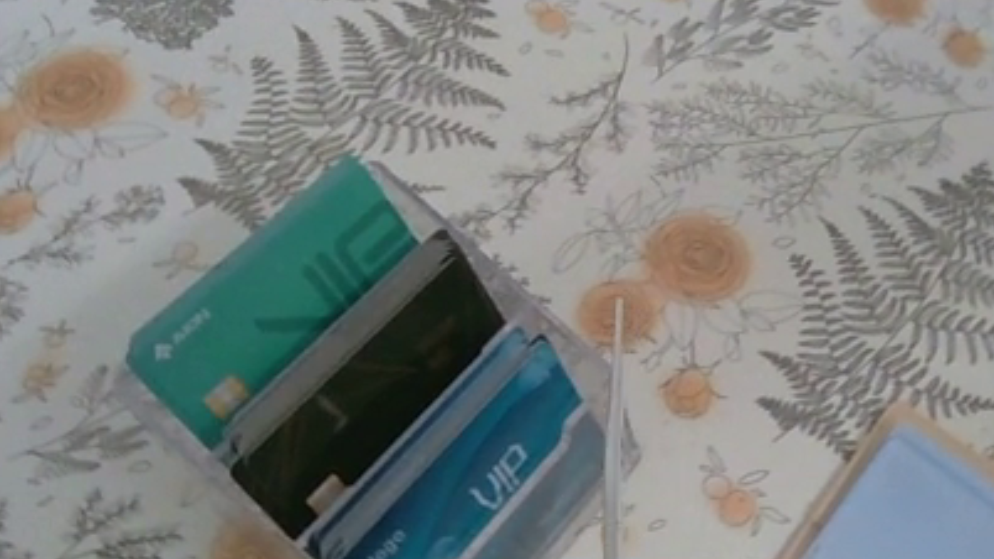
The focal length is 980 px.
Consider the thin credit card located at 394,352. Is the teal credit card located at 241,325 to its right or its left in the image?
left
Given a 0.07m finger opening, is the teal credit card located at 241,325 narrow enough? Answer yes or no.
yes
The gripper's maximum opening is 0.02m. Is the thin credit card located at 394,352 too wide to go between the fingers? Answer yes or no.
yes
